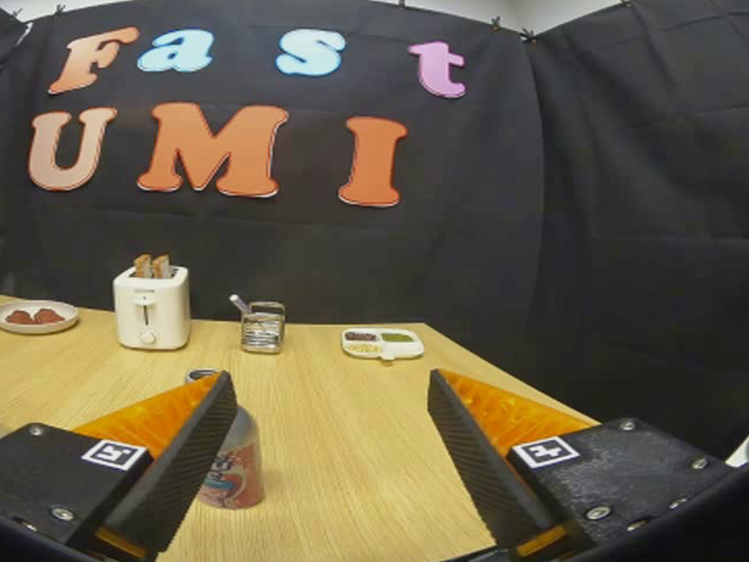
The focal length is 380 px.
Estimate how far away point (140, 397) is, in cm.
45.9
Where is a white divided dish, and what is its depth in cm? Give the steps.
Position in the image: (381, 344)
Edges: (341, 343), (423, 343)
Size in the image = 423 - 341 = 82 px
Actual size ~ 17.2 cm
Depth = focal length * actual size / size in the image = 380 * 17.2 / 82 = 79.7 cm
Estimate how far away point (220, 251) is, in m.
0.940
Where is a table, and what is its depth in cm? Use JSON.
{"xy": [336, 463], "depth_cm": 34.9}
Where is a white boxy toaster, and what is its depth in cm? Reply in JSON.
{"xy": [152, 309], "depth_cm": 63.6}
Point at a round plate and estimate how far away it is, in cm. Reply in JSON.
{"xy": [34, 316], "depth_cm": 66.9}
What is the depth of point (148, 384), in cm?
51.0
